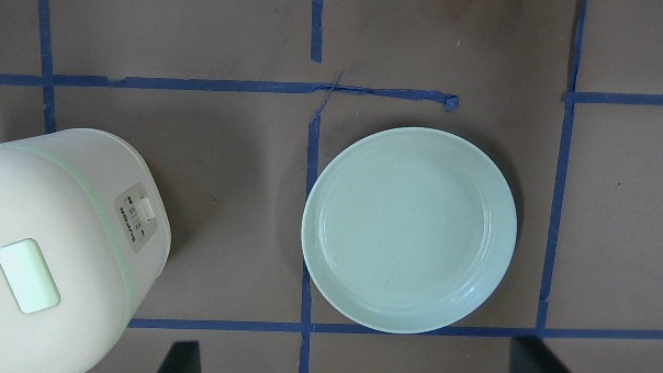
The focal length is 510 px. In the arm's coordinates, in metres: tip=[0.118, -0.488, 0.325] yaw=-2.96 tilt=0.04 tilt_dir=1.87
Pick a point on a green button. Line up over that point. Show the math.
Green button: pixel (22, 261)
Where the gripper would land: (326, 185)
Offset right in the image ≈ -0.187 m
Offset up in the image ≈ -0.014 m
Image right, in the arm's axes = (cos(yaw), sin(yaw)) = (cos(-2.96), sin(-2.96)) = (-0.984, -0.181)
Image up, in the arm's axes = (-sin(yaw), cos(yaw)) = (0.181, -0.984)
Move = offset right * image right + offset up * image up = -0.187 * (-0.984, -0.181) + (-0.014) * (0.181, -0.984) = (0.181, 0.048) m
New position = tip + move = (0.118, -0.488) + (0.181, 0.048) = (0.299, -0.440) m
Length of the move = sqrt(0.181^2 + 0.048^2) = 0.187 m
Lined up before moving (within 0.02 m)? 0.187 >= 0.02, so no
